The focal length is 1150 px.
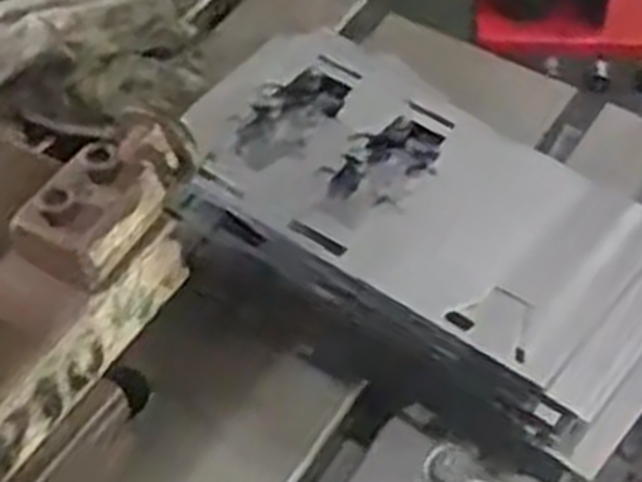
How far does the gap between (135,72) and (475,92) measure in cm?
23.5

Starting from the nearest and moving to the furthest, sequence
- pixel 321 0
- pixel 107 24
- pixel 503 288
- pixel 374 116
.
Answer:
1. pixel 503 288
2. pixel 374 116
3. pixel 107 24
4. pixel 321 0

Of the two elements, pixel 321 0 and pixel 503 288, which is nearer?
pixel 503 288

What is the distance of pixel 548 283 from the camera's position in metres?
0.629

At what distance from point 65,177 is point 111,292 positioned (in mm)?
59

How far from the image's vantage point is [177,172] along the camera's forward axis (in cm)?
60.3

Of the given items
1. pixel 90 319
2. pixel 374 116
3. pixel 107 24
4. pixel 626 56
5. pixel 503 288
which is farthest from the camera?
pixel 626 56

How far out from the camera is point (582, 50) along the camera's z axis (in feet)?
4.114

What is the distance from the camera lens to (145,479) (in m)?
0.640

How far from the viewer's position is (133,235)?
1.871 ft

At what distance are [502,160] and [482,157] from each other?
0.48 inches

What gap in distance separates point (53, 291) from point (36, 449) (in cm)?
7.5

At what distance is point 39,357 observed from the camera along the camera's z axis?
55.2 cm

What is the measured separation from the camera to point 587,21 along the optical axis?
1233 mm

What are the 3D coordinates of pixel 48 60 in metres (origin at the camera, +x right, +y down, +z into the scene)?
(-0.178, -0.119, 0.795)

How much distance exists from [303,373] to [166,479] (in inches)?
3.95

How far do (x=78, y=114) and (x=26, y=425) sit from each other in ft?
1.016

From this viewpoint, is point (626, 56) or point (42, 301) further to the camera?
point (626, 56)

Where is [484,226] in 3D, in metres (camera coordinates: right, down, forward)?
(0.092, -0.008, 0.648)

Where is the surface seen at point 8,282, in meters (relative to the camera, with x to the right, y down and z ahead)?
(-0.147, 0.019, 0.574)

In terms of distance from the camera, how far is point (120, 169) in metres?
0.572

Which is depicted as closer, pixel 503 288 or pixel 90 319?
pixel 90 319

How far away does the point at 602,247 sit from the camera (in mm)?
650
